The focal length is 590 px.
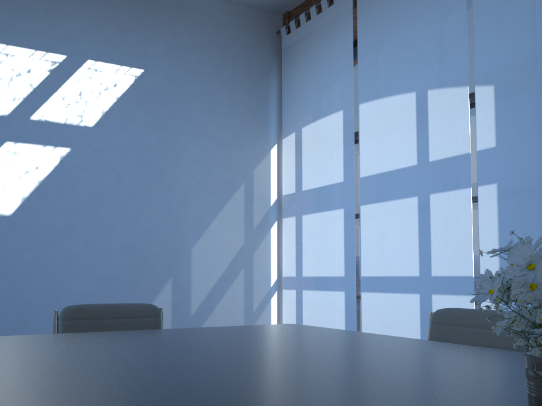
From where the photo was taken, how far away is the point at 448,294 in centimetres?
426

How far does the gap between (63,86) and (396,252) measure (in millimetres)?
3304

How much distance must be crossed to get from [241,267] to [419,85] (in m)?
2.58

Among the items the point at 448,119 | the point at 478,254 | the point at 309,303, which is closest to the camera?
the point at 448,119

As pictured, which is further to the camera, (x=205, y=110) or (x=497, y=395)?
(x=205, y=110)

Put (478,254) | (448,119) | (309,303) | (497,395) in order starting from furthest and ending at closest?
(309,303) > (478,254) > (448,119) > (497,395)

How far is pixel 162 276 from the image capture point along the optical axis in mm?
5617

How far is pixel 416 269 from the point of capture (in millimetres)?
4553

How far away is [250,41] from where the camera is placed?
6.44 metres

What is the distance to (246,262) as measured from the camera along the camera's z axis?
611cm

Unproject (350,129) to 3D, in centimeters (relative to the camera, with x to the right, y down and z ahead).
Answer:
(72, -66, 539)

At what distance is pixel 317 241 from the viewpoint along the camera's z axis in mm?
5696

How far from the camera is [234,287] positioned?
237 inches

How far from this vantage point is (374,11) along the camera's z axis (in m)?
5.22

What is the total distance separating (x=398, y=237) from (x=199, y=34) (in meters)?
3.01

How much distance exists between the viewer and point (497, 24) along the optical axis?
409 centimetres

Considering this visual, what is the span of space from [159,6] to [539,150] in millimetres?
3899

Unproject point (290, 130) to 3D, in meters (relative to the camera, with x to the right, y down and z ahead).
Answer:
(0.20, -0.76, 6.26)

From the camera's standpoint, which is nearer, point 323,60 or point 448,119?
point 448,119

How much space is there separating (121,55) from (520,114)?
11.9 feet

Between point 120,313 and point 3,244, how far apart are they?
2528 millimetres

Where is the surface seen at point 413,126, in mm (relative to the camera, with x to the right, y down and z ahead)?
(1125, -599, 4693)
